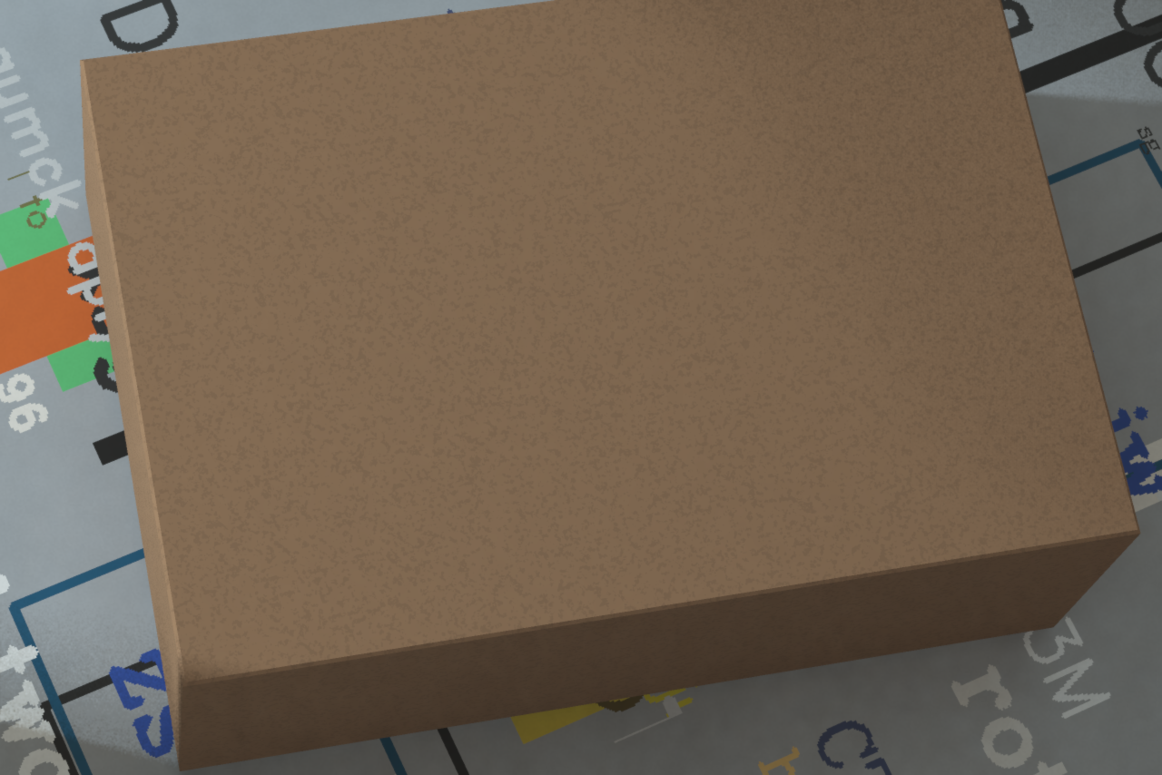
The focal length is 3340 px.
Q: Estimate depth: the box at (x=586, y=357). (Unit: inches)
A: 31.8 inches
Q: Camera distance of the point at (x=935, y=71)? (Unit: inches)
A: 33.3 inches
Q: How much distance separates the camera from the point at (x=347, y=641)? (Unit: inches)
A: 30.5 inches
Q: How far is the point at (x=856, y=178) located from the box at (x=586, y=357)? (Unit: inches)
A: 3.3 inches
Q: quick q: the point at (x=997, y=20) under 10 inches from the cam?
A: No
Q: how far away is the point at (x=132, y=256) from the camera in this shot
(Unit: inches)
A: 31.6 inches
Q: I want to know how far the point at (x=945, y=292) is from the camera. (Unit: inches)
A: 32.4 inches
